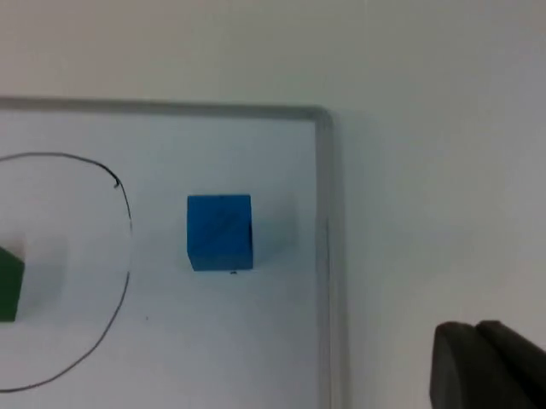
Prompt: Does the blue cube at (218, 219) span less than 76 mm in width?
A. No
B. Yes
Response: B

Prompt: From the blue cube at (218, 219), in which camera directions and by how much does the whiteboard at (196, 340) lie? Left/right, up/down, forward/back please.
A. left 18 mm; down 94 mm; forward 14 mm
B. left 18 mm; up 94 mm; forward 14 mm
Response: A

